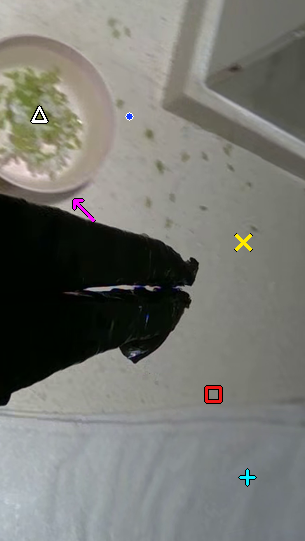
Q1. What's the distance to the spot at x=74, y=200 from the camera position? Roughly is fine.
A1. 400 mm.

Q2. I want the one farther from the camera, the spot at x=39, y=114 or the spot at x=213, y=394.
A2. Probably the spot at x=213, y=394.

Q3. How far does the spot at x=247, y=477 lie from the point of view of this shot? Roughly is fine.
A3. 490 mm from the camera.

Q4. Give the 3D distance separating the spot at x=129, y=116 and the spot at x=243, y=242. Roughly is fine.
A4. Around 178 mm, point to point.

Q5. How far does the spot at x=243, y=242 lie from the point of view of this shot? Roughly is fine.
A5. That's 491 mm.

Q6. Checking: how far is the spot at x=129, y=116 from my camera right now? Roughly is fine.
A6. It's roughly 422 mm from the lens.

